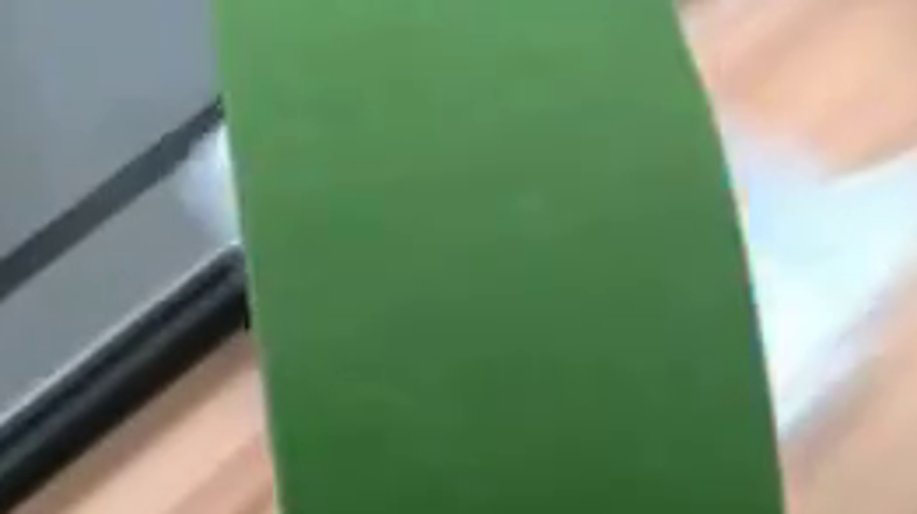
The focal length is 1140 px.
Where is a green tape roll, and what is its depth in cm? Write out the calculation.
Location: (512, 375)
Endpoints: (271, 410), (756, 343)
Size in pixels = sqrt((756 - 271)^2 + (410 - 343)^2) = 490 px
Real size: about 2.7 cm
Depth = focal length * real size / size in pixels = 1140 * 2.7 / 490 = 6.3 cm
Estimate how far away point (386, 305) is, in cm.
6.2
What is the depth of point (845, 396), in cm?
37.6
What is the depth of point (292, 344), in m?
0.062
